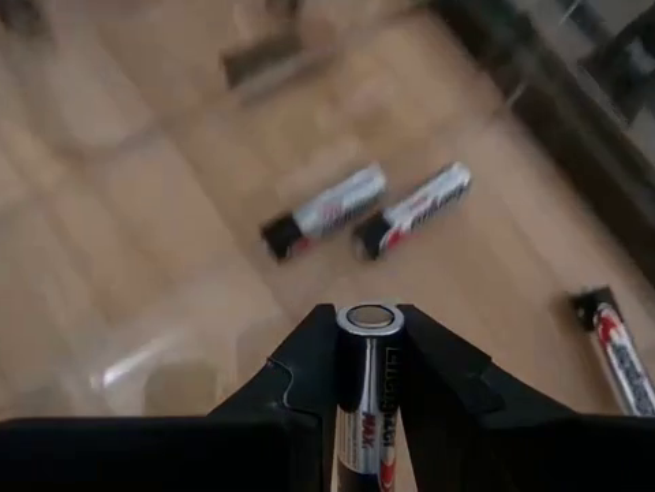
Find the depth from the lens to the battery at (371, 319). Approximately 9.4 cm
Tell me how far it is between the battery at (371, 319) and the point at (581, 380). Approximately 12.3 cm
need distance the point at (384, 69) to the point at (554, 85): Approximately 7.0 cm
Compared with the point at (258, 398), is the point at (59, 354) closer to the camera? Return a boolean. False
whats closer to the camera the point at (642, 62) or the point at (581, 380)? The point at (581, 380)
